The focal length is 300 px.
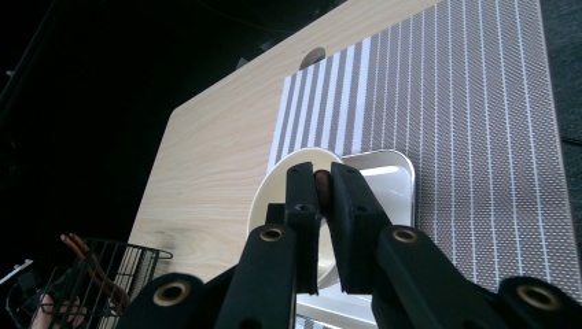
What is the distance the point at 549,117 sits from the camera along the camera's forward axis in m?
0.202

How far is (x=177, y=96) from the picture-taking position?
1.447m

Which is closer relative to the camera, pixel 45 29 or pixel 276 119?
pixel 276 119

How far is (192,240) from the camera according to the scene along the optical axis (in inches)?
19.53

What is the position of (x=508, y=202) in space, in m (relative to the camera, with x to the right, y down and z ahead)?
(0.148, 0.026, 0.201)

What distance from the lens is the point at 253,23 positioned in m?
1.768

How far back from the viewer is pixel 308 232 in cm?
7.7

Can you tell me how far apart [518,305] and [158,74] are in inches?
61.27

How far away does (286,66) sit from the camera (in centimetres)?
48.0

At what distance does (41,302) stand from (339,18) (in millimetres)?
664

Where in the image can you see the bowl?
[275, 199]

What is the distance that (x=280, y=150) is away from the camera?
1.346 ft

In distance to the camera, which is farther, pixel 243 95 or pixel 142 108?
pixel 142 108

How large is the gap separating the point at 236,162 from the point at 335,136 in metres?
0.199

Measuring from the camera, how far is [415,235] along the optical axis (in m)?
0.069

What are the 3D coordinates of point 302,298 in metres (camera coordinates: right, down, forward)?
(0.012, 0.132, 0.292)

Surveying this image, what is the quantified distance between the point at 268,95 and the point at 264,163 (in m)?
0.128

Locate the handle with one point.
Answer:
(320,189)
